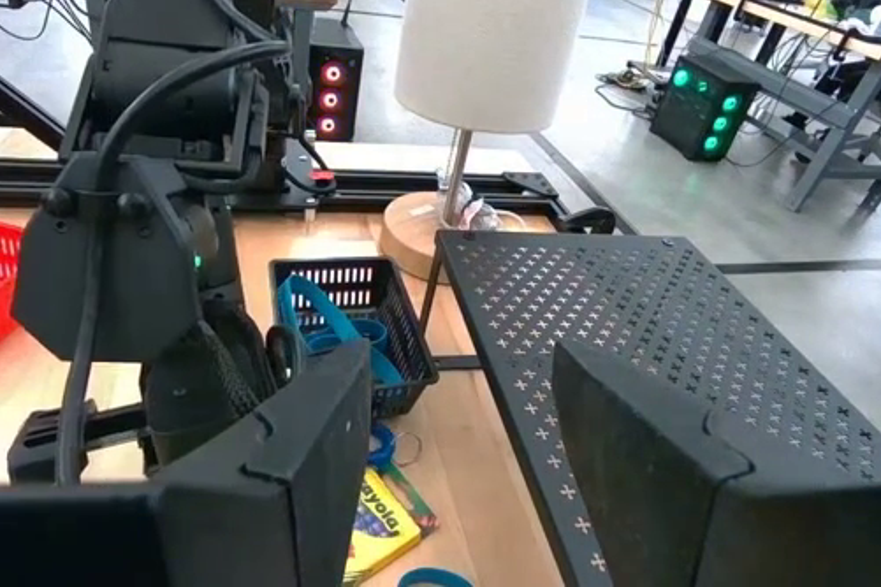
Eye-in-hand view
**Along the gripper's pointing direction, would the blue strap at 296,285 lie beyond a 44 cm advance?**
nope

**Along the gripper's pointing direction, would the black basket at 357,280 lie beyond a 20 cm advance?**
yep

**teleop check: sideways distance from claw to the black basket at 357,280?**
left 6.5 cm

**In order to align with the blue strap at 296,285, should the arm translate left or right?**
left

